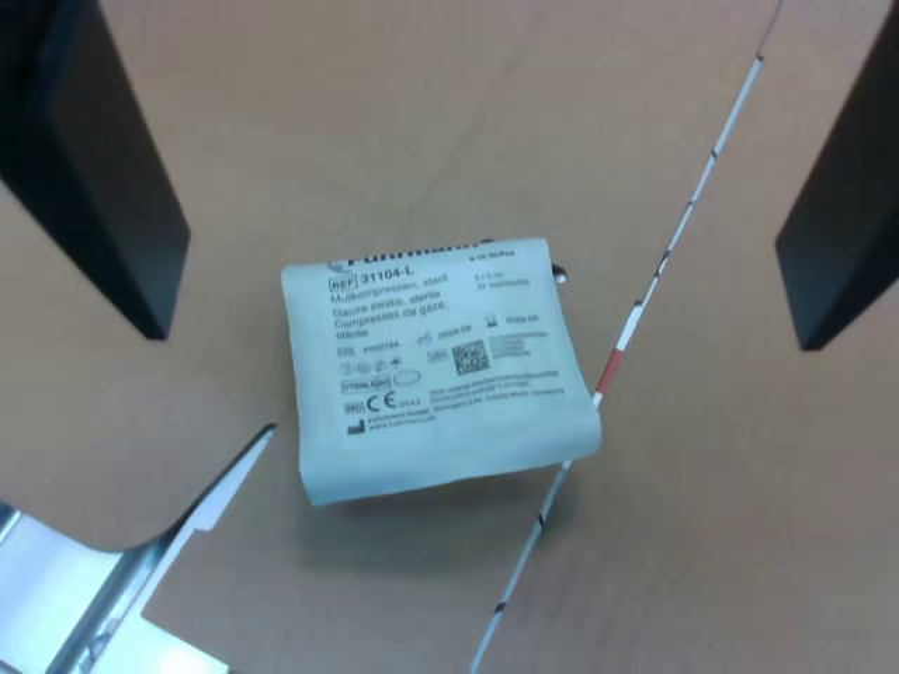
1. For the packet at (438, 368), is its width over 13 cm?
no
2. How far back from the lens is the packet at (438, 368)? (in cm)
about 21.3 cm
